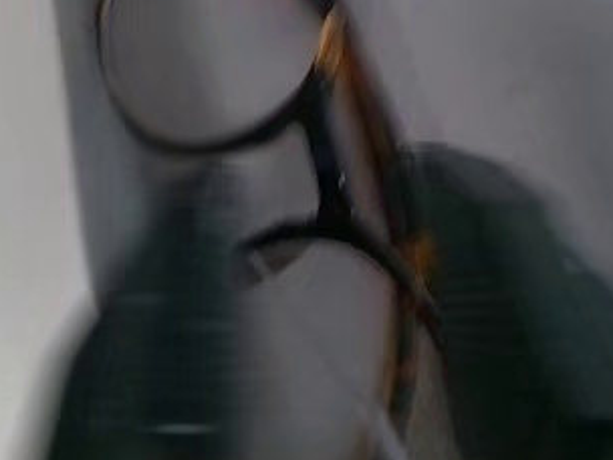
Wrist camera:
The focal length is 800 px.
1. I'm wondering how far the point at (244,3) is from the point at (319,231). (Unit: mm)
approximately 41mm
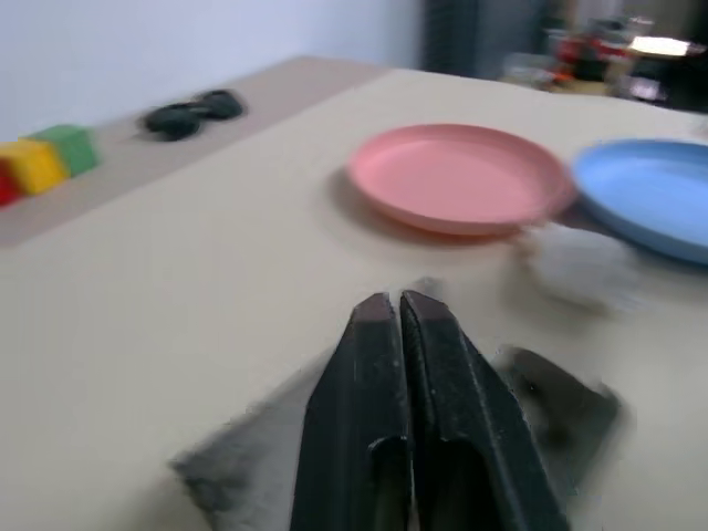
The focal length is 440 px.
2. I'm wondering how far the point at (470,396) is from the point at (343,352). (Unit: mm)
approximately 22mm
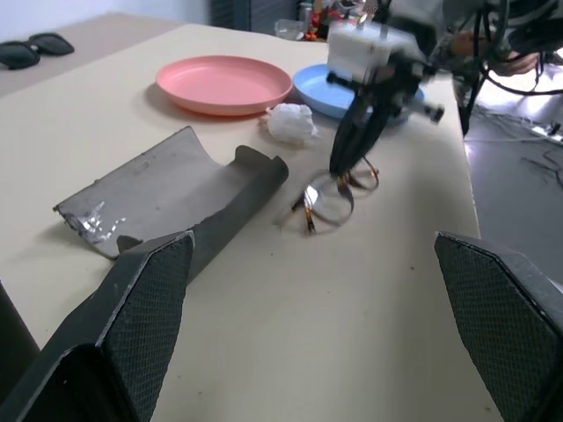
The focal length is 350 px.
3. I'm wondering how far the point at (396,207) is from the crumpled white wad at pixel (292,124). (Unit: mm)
approximately 147mm
